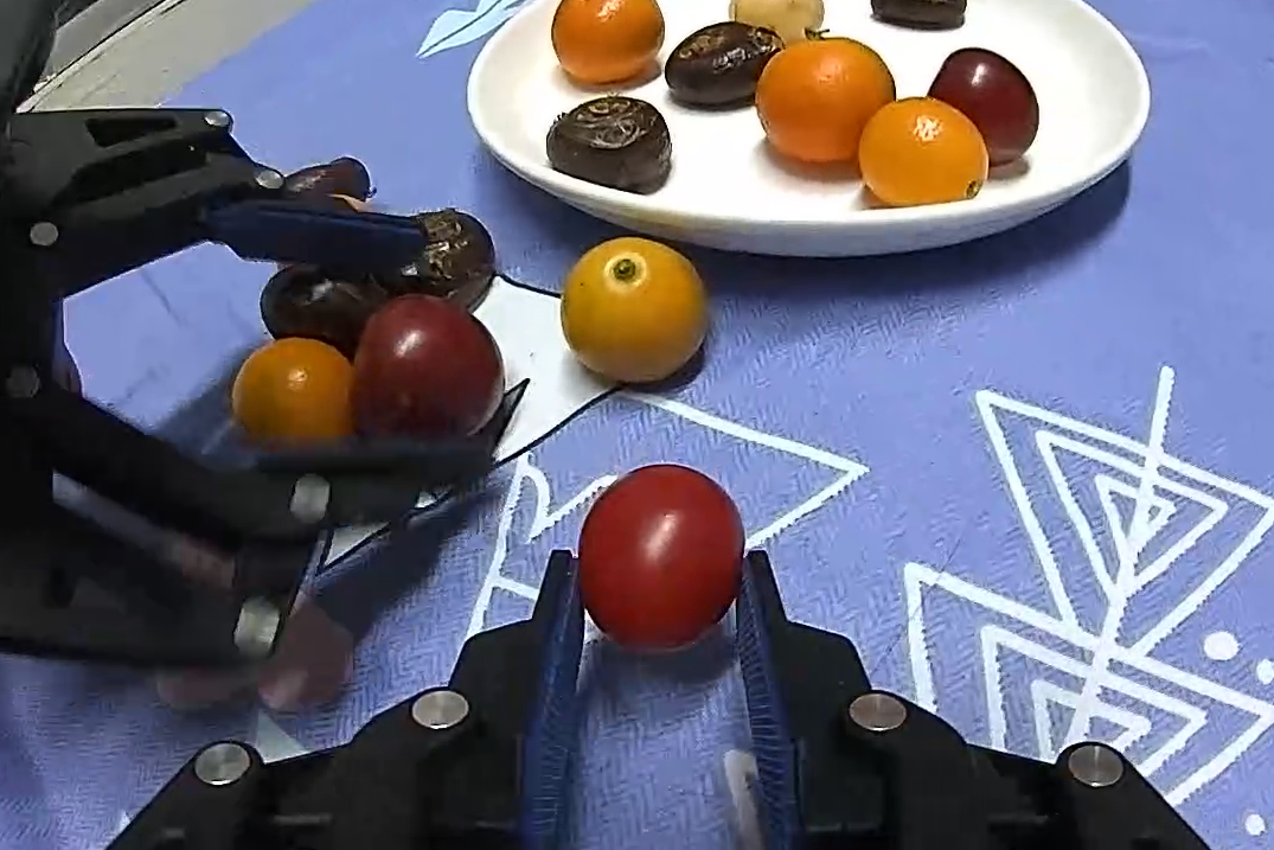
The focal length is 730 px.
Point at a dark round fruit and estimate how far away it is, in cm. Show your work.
Pixel: (659, 547)
Edge pixels: (660, 465), (660, 650)
Size in the image = 650 - 465 = 185 px
Real size ≈ 3.0 cm
Distance = focal length × real size / size in the image = 730 × 3.0 / 185 = 11.8 cm
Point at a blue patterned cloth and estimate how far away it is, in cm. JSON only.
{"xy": [1226, 467], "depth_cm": 14.0}
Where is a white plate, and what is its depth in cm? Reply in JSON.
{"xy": [772, 221], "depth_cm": 16.9}
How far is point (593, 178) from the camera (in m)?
0.22
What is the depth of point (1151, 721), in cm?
10.9
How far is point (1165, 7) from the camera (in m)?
0.31
